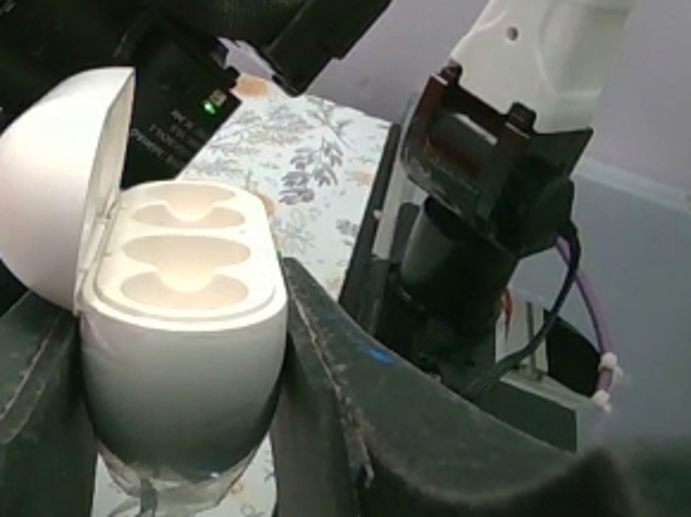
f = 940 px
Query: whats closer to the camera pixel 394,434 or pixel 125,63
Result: pixel 394,434
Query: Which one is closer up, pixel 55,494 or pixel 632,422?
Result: pixel 55,494
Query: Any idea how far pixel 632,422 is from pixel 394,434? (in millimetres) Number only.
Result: 510
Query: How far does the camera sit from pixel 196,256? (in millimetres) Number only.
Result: 113
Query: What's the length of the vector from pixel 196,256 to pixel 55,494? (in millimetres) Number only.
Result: 33
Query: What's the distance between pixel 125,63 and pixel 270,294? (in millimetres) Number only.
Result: 170
